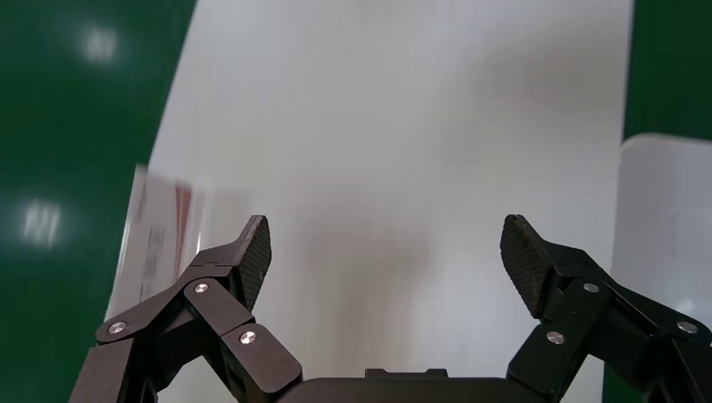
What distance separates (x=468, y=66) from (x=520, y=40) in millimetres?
75

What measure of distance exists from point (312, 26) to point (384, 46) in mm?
96

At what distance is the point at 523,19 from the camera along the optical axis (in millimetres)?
465

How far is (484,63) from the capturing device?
0.463 m

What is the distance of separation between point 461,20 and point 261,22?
258mm

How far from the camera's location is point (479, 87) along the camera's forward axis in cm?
46.1

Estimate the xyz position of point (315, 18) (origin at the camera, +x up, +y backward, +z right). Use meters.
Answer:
(0.241, -0.469, -0.054)

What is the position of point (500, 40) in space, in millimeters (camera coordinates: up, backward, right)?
(212, -464, 184)

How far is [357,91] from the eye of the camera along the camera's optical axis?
0.461 m

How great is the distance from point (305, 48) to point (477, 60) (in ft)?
0.722

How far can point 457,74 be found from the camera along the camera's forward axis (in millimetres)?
462

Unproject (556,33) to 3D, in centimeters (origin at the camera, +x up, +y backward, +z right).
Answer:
(22.1, -46.3, 25.5)

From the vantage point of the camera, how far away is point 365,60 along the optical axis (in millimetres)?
464

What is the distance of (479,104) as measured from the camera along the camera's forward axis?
460mm

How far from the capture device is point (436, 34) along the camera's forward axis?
0.466 m

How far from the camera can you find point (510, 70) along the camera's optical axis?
0.461 m

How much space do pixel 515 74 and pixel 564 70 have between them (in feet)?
0.200
